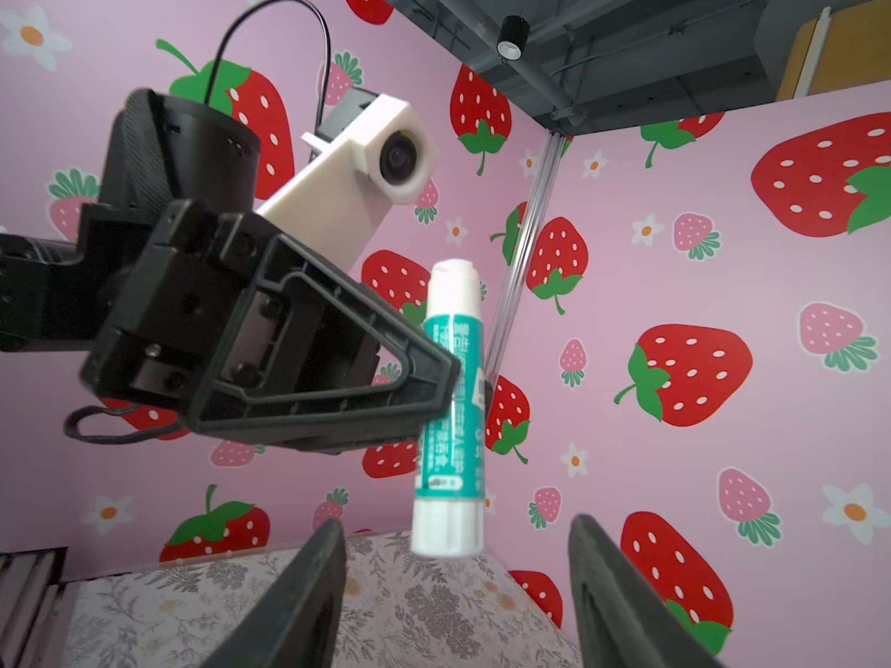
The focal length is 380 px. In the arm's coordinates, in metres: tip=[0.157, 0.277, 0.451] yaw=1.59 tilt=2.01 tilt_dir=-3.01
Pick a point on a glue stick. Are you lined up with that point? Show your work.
Glue stick: at (448, 457)
Where the gripper would land if lowered straight down: (456, 542)
Gap right in the picture ≈ -0.007 m
Gap up in the picture ≈ 0.004 m
Picture right, in the arm's axes = (cos(yaw), sin(yaw)) = (cos(1.59), sin(1.59)) = (-0.019, 1.000)
Picture up, in the arm's axes = (-sin(yaw), cos(yaw)) = (-1.000, -0.019)
Move = gap right × picture right + gap up × picture up = -0.007 × (-0.019, 1.000) + 0.004 × (-1.000, -0.019) = (-0.004, -0.007) m
Goal = tip + move = (0.157, 0.277) + (-0.004, -0.007) = (0.153, 0.270) m
Length of the move = √((-0.004)² + (-0.007)²) = 0.008 m
Lined up (within 0.02 m)? 0.008 < 0.02, so yes
